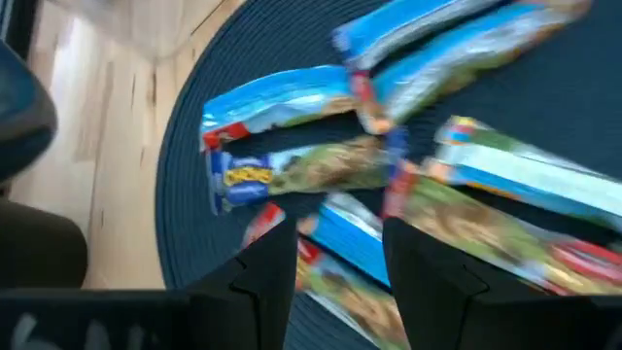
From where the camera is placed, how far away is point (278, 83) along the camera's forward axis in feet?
0.682

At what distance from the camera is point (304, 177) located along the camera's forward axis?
0.634 feet

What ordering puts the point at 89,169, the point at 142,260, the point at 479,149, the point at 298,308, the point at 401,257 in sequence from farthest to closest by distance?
the point at 89,169, the point at 142,260, the point at 298,308, the point at 479,149, the point at 401,257

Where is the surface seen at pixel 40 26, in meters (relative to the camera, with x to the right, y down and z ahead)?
(-0.268, -0.149, 0.307)

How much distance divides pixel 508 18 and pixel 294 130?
0.145 m

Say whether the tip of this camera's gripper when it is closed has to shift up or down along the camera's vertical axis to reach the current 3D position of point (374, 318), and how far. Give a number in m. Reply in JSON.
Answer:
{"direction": "down", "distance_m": 0.055}

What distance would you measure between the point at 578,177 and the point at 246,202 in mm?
183

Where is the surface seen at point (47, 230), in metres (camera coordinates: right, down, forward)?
(-0.183, 0.036, 0.214)

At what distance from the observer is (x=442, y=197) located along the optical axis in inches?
6.84

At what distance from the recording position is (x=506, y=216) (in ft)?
0.531

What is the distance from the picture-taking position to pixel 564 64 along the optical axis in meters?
0.189

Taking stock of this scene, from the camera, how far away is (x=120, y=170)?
0.249m

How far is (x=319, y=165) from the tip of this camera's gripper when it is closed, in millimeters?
87

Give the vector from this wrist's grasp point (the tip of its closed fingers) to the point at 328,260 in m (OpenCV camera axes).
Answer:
(-0.001, 0.028, 0.073)

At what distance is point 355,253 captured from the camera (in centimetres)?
17.6

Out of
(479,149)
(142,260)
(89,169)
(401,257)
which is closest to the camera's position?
(401,257)

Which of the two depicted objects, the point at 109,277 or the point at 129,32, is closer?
the point at 109,277

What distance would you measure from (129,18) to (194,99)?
0.382ft

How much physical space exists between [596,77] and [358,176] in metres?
0.152

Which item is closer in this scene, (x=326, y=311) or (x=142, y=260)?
(x=326, y=311)

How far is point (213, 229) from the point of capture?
0.219m

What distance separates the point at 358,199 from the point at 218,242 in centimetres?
10.0

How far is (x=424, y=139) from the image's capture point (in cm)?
19.8

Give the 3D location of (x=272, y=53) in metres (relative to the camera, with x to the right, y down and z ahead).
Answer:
(-0.031, -0.094, 0.237)

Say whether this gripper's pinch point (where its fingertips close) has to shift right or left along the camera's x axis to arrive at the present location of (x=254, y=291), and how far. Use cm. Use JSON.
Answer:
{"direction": "left", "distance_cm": 2.1}

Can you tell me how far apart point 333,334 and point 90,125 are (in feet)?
0.843

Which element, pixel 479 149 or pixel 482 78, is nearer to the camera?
pixel 479 149
